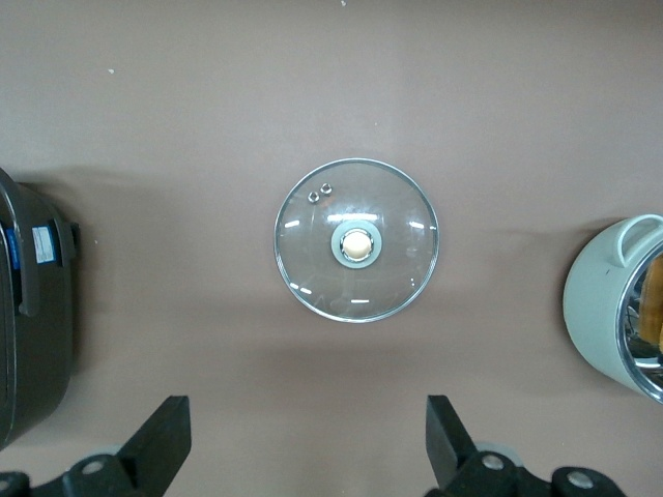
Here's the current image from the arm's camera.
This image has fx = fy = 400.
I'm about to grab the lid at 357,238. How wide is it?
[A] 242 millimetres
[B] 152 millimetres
[A]

